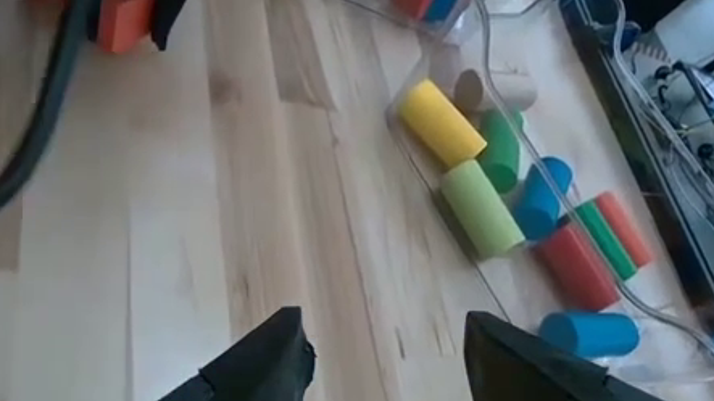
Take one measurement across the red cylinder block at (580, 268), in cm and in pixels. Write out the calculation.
Real size ≈ 3.3 cm
Opposite edges: (557, 284), (599, 257)
Size in the image = √((599 - 557)² + (284 - 257)²) = 50 px
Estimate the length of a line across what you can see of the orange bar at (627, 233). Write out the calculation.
Real size ≈ 5.9 cm
Opposite edges: (601, 195), (647, 263)
Size in the image = √((647 - 601)² + (263 - 195)²) = 82 px
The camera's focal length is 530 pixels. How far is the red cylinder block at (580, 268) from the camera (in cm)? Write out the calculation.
Distance from the camera = focal length · real size / size in the image = 530 · 3.3 / 50 = 35.0 cm
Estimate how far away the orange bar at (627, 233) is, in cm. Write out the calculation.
Distance from the camera = focal length · real size / size in the image = 530 · 5.9 / 82 = 38.1 cm
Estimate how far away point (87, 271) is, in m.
0.225
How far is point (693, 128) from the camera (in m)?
2.695
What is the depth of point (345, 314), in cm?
27.8
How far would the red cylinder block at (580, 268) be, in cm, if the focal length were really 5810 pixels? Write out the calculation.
Distance from the camera = focal length · real size / size in the image = 5810 · 3.3 / 50 = 383.5 cm
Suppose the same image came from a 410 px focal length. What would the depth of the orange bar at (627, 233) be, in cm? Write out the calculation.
Distance from the camera = focal length · real size / size in the image = 410 · 5.9 / 82 = 29.5 cm
